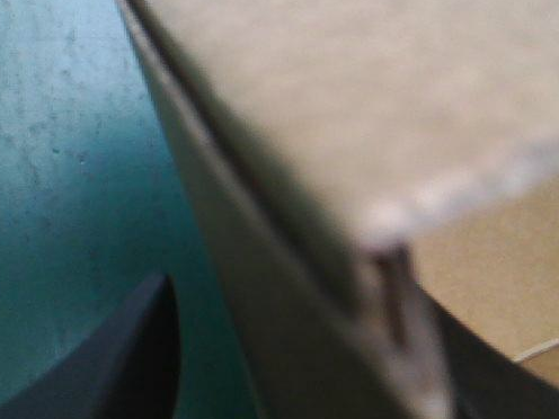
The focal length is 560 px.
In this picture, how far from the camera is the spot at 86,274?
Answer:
Close to 21.8 cm.
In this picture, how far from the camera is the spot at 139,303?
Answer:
Close to 10.2 cm.
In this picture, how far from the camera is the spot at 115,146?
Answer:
Close to 22.2 cm.
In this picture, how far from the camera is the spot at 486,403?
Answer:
Close to 7.1 cm.
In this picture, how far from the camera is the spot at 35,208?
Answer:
Close to 21.2 cm.
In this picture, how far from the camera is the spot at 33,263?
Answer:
Close to 21.1 cm.
